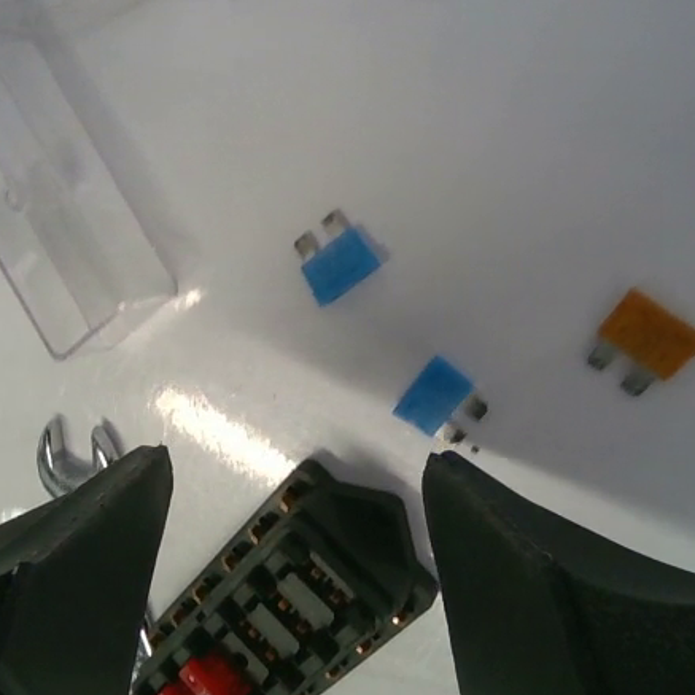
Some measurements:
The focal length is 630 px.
Counting only the direction the gripper points, the blue fuse @ (337, 266) is ahead of the jaw tips by 5 cm.
The separation between the fingertips and the black fuse box @ (320, 579) measures 4 cm.
Compared with the jaws, the blue fuse @ (337, 266) is off to the right.
